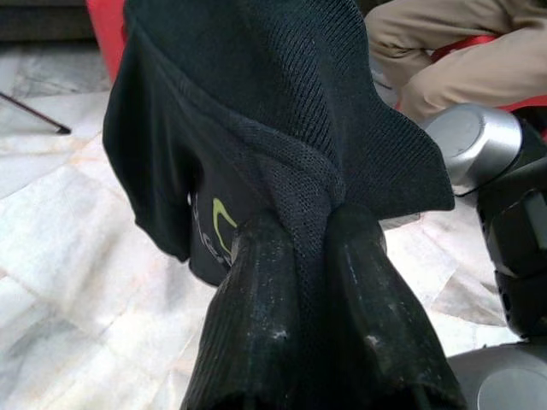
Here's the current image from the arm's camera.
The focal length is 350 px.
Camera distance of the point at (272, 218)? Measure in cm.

around 8.1 centimeters

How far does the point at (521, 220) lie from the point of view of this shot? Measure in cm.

around 23.8 centimeters

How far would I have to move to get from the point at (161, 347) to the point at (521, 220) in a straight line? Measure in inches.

around 31.1 inches

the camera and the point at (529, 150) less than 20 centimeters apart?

nope

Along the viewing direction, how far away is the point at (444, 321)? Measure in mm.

around 901 millimeters

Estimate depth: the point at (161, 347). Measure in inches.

around 31.8 inches

